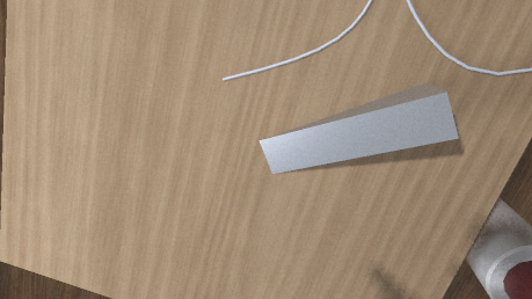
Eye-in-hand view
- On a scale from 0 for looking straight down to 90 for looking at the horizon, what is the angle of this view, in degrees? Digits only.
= 19
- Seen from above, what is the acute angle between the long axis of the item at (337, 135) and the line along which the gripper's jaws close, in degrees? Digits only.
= 20
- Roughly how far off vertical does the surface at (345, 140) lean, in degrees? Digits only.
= 69
